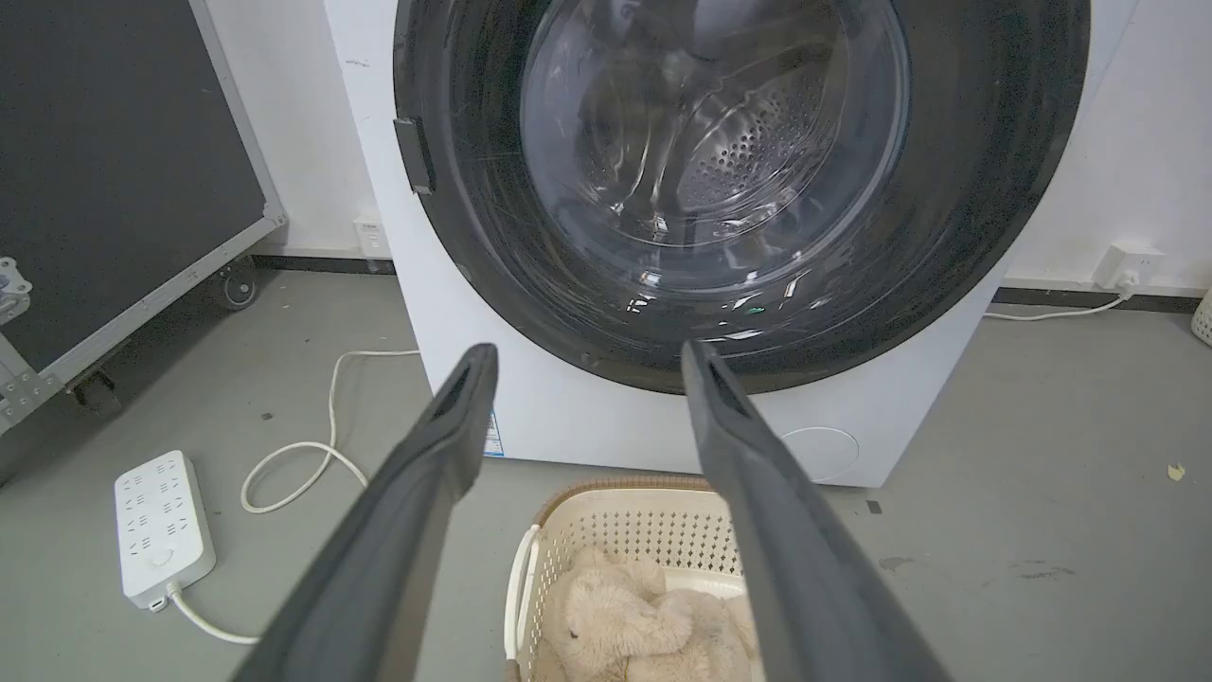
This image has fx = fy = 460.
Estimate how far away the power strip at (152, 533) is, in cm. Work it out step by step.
Physical size ≈ 11.1 cm
Edges: (118, 542), (205, 521)
Size in pixels = sqrt((205 - 118)^2 + (542 - 521)^2) = 89 px
Distance from the camera = focal length * physical size / size in pixels = 460 * 11.1 / 89 = 57.4 cm
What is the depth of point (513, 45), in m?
0.355
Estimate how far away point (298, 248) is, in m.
1.174
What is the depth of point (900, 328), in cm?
39.1
